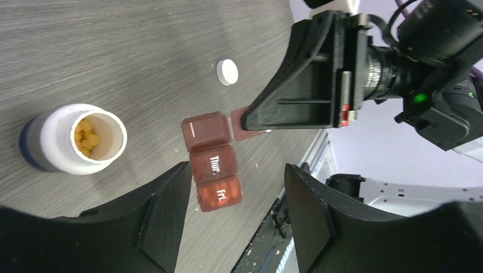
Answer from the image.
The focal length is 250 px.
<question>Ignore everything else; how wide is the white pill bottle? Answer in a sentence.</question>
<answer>To fit around the white pill bottle, the fingers should spread 4.7 cm.</answer>
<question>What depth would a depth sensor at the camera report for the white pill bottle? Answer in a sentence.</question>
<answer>The distance between the lens and the white pill bottle is 15.2 cm.</answer>
